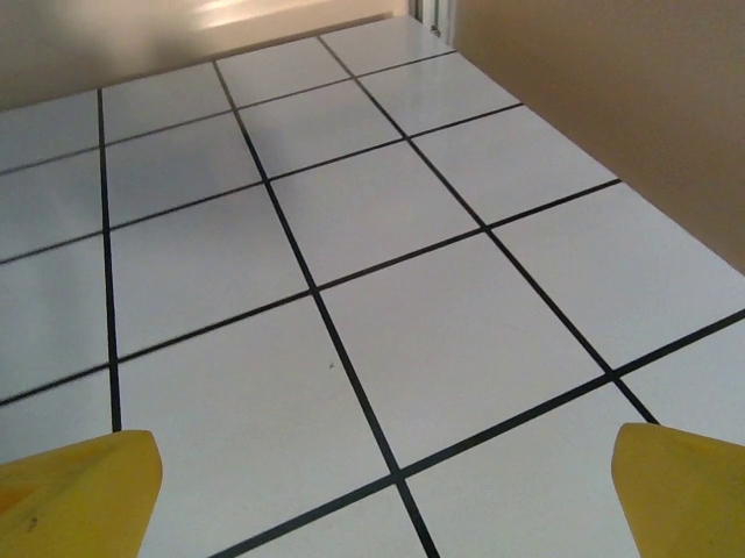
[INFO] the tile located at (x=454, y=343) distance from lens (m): 0.21
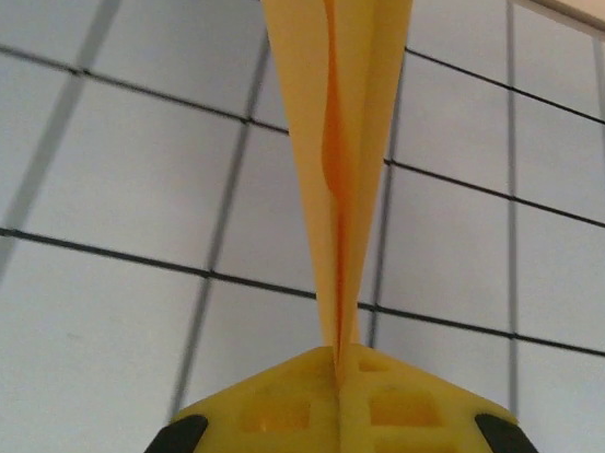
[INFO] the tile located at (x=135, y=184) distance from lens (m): 0.24
